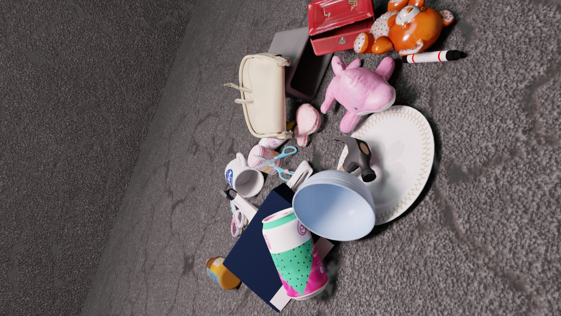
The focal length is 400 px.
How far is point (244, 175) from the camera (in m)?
1.120
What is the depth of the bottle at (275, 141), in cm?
112.5
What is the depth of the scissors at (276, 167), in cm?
105.3
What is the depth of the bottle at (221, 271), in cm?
112.7
